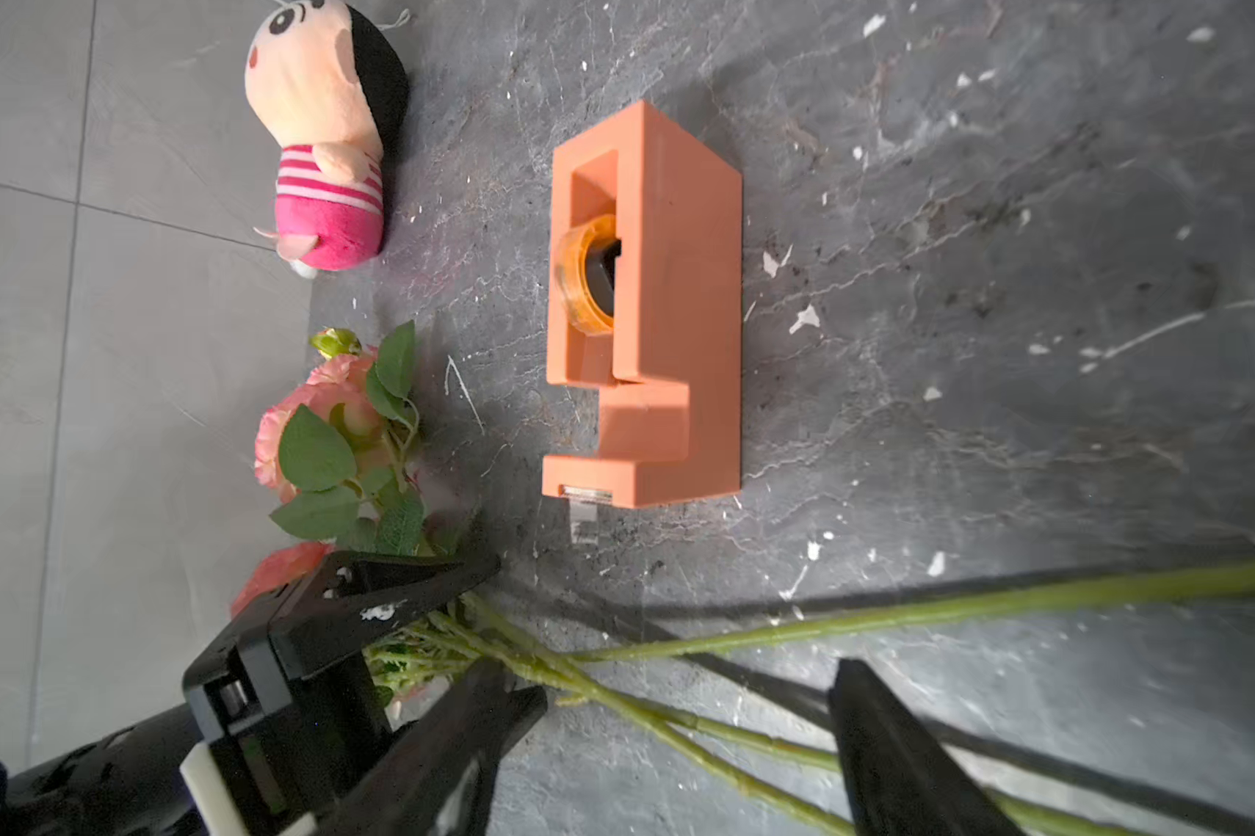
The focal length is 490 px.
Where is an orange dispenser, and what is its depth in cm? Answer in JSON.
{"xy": [645, 208], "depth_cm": 14.3}
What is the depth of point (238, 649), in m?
0.18
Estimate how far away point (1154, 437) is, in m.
0.11
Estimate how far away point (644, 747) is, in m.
0.20
